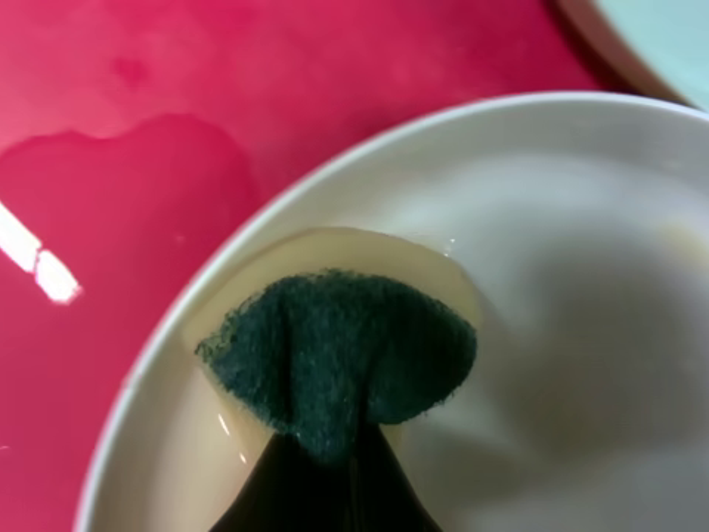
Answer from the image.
> How far from the camera would you say the spot at [336, 272] is (inches)?
3.5
> How far from the camera would you say the spot at [107, 52] is (inches)?
3.6
> How far from the camera would you say the spot at [222, 309] is (inches)?
3.6
> How far from the camera would you say the spot at [328, 305] is (inches)?
3.3
> How far from the camera would you say the spot at [647, 132] is (inches)?
3.5
> How far from the camera would you say the spot at [528, 215] is (inches)?
3.7
> Measure the spot at [217, 48] to the spot at [647, 132], straight line. Answer in inches.
3.3
> Estimate the distance between the camera and the spot at [217, 48]. Answer in inches.
3.8
